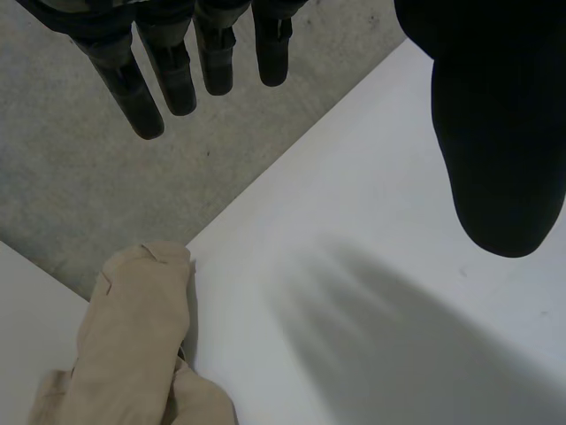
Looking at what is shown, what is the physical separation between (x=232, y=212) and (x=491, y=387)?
525 mm

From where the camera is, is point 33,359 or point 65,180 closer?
point 33,359

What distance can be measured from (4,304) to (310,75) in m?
0.627

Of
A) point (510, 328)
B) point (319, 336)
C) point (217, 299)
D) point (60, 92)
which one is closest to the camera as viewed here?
point (510, 328)

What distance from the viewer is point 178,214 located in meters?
0.669

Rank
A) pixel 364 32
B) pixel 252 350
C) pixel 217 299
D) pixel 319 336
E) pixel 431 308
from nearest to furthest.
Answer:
pixel 431 308, pixel 319 336, pixel 252 350, pixel 217 299, pixel 364 32

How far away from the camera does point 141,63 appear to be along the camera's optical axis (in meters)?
0.584

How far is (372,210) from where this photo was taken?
0.323m

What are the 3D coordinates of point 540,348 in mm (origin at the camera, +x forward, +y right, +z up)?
(154, 115, -60)

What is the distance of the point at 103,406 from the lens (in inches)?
10.86

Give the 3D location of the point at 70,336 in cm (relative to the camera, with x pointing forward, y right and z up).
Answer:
(53.4, -33.2, -18.7)

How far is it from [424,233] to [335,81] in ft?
1.716

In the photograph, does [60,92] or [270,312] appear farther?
[60,92]

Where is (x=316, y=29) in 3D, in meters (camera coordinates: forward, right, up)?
(0.658, 0.062, 0.354)

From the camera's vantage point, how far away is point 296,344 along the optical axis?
0.261 metres

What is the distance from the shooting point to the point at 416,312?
0.212 metres

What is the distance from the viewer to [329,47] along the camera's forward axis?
674mm

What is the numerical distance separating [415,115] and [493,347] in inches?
12.04

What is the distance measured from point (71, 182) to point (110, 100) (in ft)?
0.522

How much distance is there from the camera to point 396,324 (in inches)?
8.51

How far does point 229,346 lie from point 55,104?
1.667 ft

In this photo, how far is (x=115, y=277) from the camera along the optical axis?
41.7 cm

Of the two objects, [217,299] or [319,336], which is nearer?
[319,336]
